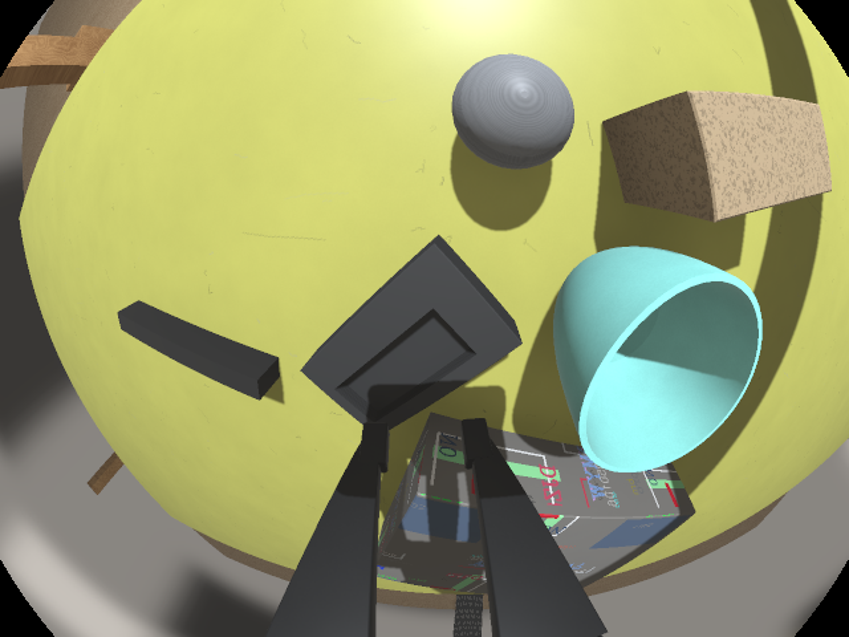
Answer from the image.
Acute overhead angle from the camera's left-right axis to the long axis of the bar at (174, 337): 13°
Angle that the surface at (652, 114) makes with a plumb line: 0°
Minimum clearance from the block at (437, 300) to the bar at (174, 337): 1.2 inches
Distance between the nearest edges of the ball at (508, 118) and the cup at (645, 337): 1.6 inches
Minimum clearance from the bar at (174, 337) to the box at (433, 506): 3.8 inches
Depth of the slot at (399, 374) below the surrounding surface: 0.4 inches
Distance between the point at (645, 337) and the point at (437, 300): 4.4 inches
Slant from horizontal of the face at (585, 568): 0°
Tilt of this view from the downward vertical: 26°
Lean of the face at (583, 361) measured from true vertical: 1°
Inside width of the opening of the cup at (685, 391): 2.9 inches
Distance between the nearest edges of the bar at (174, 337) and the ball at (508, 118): 5.9 inches
